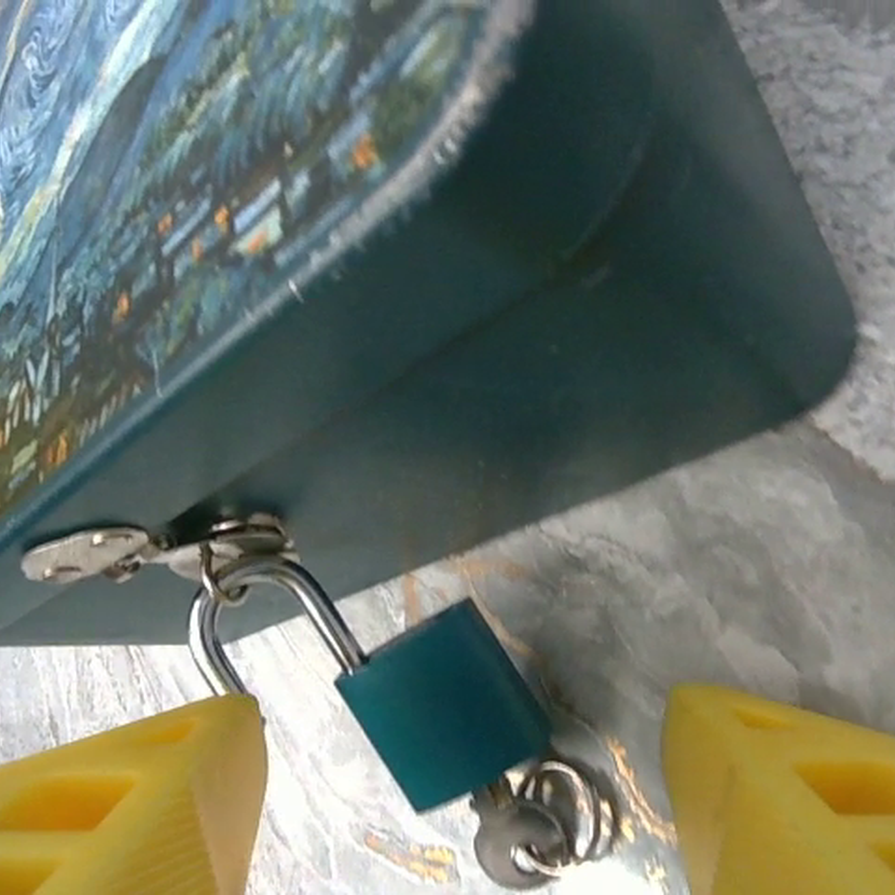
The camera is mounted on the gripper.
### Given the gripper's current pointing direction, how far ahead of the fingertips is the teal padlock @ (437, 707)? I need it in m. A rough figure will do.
0.01

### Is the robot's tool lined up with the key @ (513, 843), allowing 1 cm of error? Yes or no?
No

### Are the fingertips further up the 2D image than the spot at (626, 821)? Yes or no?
Yes

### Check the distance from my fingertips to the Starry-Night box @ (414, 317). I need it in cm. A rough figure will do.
6

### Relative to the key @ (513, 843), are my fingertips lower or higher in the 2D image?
Higher

